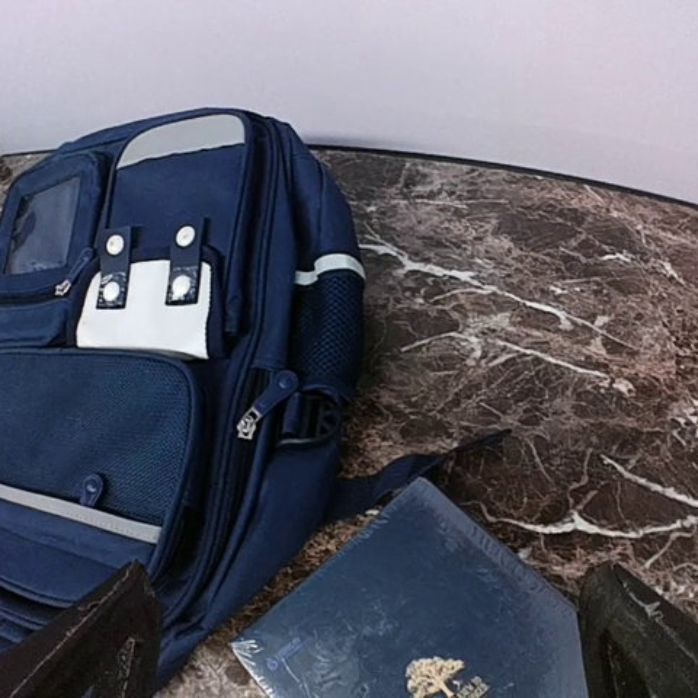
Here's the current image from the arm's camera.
Suppose you stand behind the camera facing the same way. Which shoulder, left or right, is the bag located at [160, 345] farther from? -> right
Ignoring the half of the frame that the part of the bag located at [160, 345] is missing from, which half remains to look at, right or left? -> left
